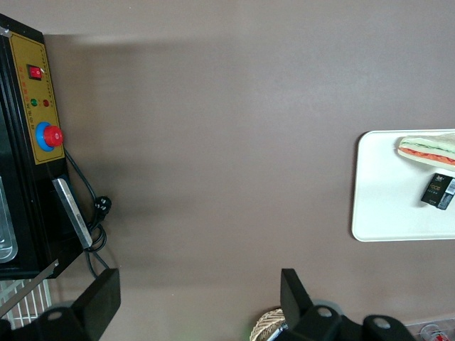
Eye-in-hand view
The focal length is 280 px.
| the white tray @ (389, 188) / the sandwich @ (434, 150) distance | 13 cm |
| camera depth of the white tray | 62 cm |
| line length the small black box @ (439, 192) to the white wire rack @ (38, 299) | 94 cm |
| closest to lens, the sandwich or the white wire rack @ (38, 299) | the sandwich |
